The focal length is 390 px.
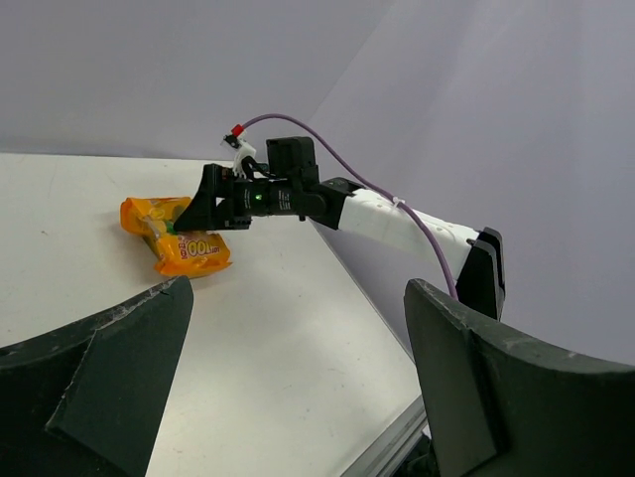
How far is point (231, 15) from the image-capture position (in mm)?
670

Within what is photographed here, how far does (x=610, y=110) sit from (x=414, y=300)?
711mm

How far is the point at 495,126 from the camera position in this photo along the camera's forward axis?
2.450ft

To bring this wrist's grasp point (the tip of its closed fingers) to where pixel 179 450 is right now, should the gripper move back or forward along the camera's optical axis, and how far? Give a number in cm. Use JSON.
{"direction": "forward", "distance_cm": 34.7}

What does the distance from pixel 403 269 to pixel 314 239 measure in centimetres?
22.7

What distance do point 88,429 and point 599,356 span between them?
840mm

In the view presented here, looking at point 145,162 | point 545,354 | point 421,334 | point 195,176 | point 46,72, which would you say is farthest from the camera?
point 195,176

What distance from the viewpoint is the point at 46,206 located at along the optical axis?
614mm

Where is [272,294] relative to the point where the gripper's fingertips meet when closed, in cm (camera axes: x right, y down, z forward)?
(-6.9, 8.6, 62.1)

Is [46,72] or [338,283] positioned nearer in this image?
[46,72]

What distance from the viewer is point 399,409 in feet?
2.50

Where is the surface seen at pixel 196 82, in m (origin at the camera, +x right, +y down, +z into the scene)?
(-0.216, -0.304, 0.741)

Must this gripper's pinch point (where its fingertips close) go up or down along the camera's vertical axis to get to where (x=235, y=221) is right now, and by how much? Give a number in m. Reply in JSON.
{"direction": "up", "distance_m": 0.050}

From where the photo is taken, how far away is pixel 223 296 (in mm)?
698

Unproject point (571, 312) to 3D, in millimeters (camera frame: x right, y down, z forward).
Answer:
(477, 128, 705)

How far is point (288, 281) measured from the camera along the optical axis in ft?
2.69

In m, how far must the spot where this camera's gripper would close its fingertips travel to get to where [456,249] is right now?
0.37

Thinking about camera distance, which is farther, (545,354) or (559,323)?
(559,323)

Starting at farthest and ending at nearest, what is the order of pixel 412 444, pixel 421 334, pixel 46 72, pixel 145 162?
pixel 145 162 > pixel 412 444 > pixel 46 72 > pixel 421 334

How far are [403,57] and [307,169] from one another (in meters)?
0.46

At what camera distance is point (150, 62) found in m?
0.65

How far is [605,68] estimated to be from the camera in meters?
0.63

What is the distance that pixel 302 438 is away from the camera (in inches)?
23.79

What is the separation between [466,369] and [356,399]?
68.1cm

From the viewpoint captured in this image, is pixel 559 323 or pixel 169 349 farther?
pixel 559 323

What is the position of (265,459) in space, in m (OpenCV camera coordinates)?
(-0.064, 0.309, 0.551)

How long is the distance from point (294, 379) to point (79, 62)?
23.95 inches
